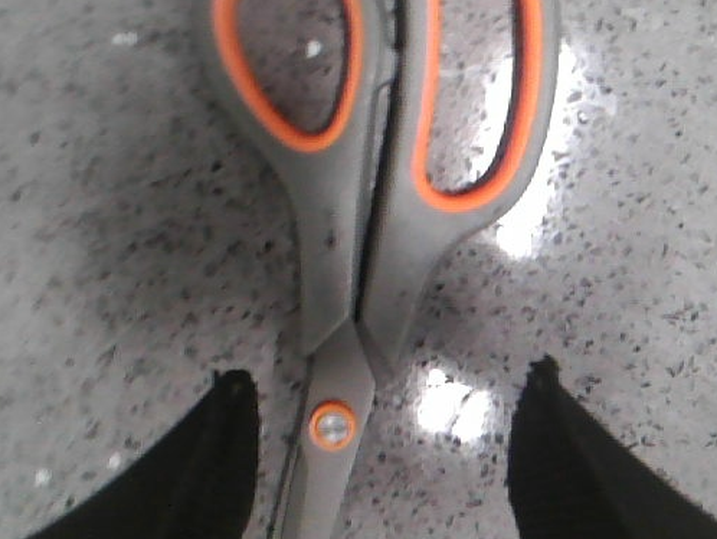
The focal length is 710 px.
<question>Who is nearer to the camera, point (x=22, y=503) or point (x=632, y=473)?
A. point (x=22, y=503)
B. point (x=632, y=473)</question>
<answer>B</answer>
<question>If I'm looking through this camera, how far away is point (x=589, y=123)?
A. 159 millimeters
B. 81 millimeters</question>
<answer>A</answer>
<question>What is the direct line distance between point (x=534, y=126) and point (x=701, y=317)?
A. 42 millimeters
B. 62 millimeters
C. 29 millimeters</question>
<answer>B</answer>
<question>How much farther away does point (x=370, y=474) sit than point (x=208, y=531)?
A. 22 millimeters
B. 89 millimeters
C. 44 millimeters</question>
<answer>B</answer>
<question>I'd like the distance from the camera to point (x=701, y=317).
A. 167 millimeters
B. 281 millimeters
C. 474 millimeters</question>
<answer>A</answer>
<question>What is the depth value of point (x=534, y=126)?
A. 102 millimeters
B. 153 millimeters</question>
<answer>B</answer>
